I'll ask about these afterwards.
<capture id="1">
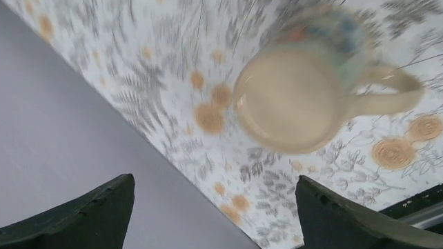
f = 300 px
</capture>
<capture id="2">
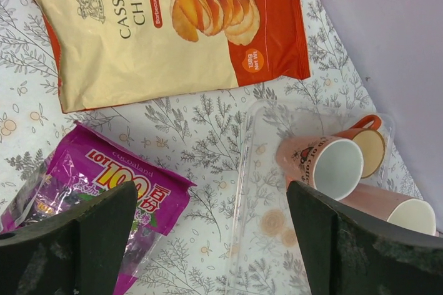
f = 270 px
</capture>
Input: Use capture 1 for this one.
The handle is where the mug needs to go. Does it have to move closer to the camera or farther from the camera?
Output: farther
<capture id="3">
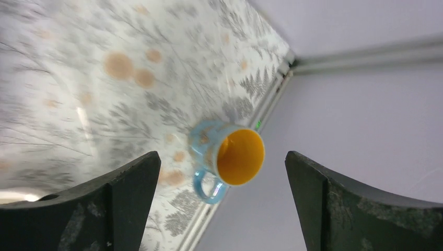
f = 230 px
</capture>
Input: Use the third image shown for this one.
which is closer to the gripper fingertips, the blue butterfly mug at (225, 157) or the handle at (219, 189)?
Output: the handle
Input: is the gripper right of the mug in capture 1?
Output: nope
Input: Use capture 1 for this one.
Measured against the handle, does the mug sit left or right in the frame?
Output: left
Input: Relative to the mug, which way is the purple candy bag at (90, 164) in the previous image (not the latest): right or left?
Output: left
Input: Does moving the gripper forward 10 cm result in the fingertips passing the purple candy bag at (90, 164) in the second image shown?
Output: yep
